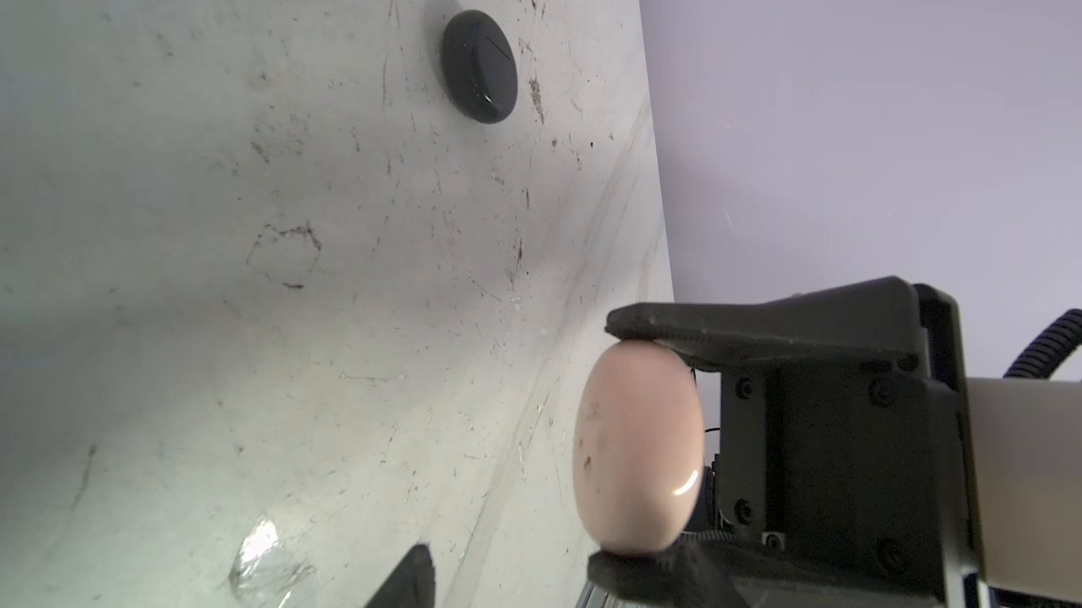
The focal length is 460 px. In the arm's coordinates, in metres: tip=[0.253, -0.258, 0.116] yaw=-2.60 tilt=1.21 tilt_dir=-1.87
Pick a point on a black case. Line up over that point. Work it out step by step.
Black case: at (480, 65)
Spot straight below the gripper: (270, 522)
Error right in the picture ~ 0.061 m
Error up in the picture ~ 0.184 m
Picture right, in the arm's axes = (cos(yaw), sin(yaw)) = (cos(-2.60), sin(-2.60)) = (-0.857, -0.516)
Picture up, in the arm's axes = (-sin(yaw), cos(yaw)) = (0.516, -0.857)
Move = error right * picture right + error up * picture up = 0.061 * (-0.857, -0.516) + 0.184 * (0.516, -0.857) = (0.043, -0.189) m
New position = tip + move = (0.253, -0.258) + (0.043, -0.189) = (0.296, -0.447) m
Distance to move = sqrt(0.043**2 + (-0.189)**2) = 0.194 m
Lined up before moving (within 0.02 m)? 0.194 >= 0.02, so no
